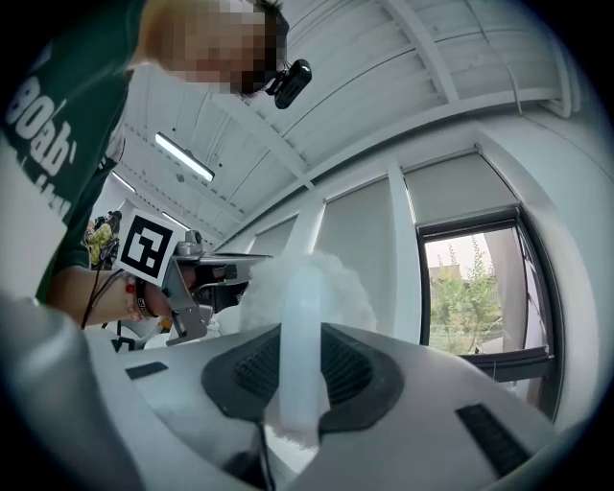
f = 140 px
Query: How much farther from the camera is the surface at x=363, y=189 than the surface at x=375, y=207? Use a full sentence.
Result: The range offset of the surface at x=363, y=189 beyond the surface at x=375, y=207 is 23 centimetres.
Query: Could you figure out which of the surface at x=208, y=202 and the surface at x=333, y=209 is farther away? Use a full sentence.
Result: Comparing how far the surface at x=208, y=202 and the surface at x=333, y=209 are from the camera, the farther is the surface at x=208, y=202.
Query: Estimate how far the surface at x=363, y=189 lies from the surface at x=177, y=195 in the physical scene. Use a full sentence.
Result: The distance from the surface at x=177, y=195 to the surface at x=363, y=189 is 413 centimetres.
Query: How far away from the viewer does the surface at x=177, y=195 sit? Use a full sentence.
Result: The photo places the surface at x=177, y=195 at a depth of 282 centimetres.
